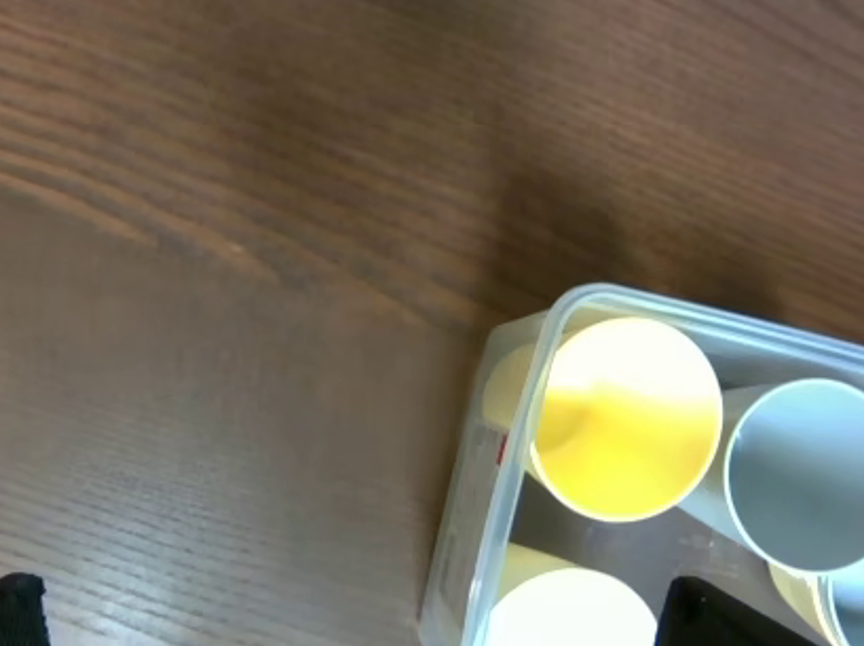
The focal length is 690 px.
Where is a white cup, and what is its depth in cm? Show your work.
Location: (799, 495)
Edge pixels: (771, 559), (839, 382)
Size in the image = sqrt((839 - 771)^2 + (559 - 382)^2) = 190 px
True size: about 7.7 cm
Depth = focal length * true size / size in the image = 690 * 7.7 / 190 = 28.0 cm
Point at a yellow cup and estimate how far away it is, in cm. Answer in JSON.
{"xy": [630, 412], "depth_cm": 30.2}
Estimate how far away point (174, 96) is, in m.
0.315
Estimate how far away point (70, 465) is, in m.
0.313
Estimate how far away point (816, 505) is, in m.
0.290
